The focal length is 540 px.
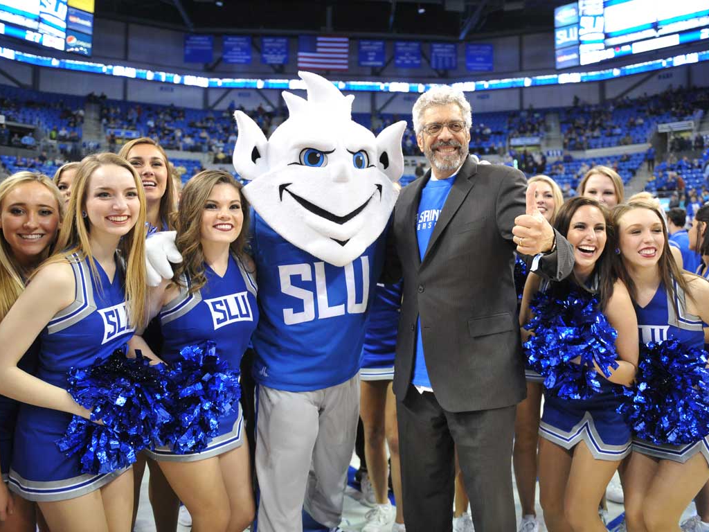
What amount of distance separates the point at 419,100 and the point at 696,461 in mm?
1926

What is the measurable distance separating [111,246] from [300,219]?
2.56 ft

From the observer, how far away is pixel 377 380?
3.36 metres

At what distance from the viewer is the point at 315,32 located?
827 inches

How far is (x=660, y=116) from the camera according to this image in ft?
63.8

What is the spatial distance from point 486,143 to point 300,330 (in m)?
20.6

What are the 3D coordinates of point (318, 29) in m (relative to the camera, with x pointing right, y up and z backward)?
(-1.38, 9.19, -21.17)

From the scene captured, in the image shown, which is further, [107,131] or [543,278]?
[107,131]

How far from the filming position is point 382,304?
3.43 m

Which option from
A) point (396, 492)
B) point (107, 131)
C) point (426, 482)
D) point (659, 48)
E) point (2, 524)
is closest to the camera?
point (2, 524)

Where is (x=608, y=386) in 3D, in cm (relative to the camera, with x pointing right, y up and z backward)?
(113, -53, -240)

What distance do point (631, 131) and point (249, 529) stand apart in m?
20.9

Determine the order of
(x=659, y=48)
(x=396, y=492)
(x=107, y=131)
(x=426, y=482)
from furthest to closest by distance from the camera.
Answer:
(x=107, y=131) > (x=659, y=48) > (x=396, y=492) > (x=426, y=482)

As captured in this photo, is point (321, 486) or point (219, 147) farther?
point (219, 147)

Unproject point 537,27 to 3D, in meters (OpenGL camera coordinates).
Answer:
(7.17, 9.33, -21.22)

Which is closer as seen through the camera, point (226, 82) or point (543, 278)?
point (543, 278)

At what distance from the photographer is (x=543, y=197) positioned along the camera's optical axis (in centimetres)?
334

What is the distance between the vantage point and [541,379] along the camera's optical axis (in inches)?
112

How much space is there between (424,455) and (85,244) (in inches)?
64.6

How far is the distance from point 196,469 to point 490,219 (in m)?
1.56

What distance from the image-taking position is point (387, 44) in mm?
21880

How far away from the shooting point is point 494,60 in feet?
71.3

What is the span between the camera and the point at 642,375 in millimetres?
2280
